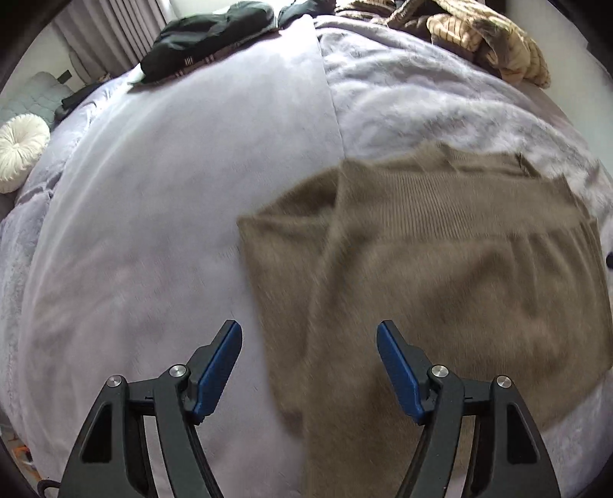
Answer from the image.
**Question:** What's the distance to the brown sweater at (440, 268) from the camera position (meters)? Round it. Return JSON.
**Answer:** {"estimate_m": 0.15}

**Question:** Depth difference? the lilac bed cover at (172, 191) vs. pixel (167, 295). (Unit: meters) Round it. Return JSON.
**Answer:** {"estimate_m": 0.03}

**Question:** How much further from the lens than pixel (435, 326) is pixel (305, 159) (meters)? Round it. Return JSON.
**Answer:** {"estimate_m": 0.06}

**Question:** Along the viewing direction, how far away is pixel (397, 280) (meters)? Round it. Return JSON.
**Answer:** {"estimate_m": 0.15}

**Question:** the depth at pixel (479, 233) (meters)? Round it. Return JSON.
**Answer:** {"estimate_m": 0.16}

**Question:** I need to know if pixel (498, 250) is closer than 0.06 meters to the camera. Return JSON.
**Answer:** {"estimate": false}

**Question:** Between the brown sweater at (440, 268) and pixel (435, 326), what's the distance (meters)? Round it. Return JSON.
**Answer:** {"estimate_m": 0.04}

